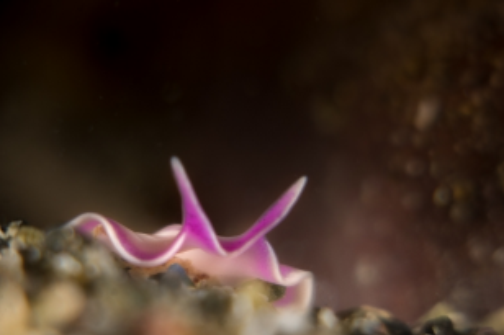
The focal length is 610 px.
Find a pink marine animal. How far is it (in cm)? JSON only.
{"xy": [208, 244], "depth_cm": 3.7}
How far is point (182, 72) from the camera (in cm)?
4.5
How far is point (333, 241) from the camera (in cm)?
4.6
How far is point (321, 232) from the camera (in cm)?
4.6
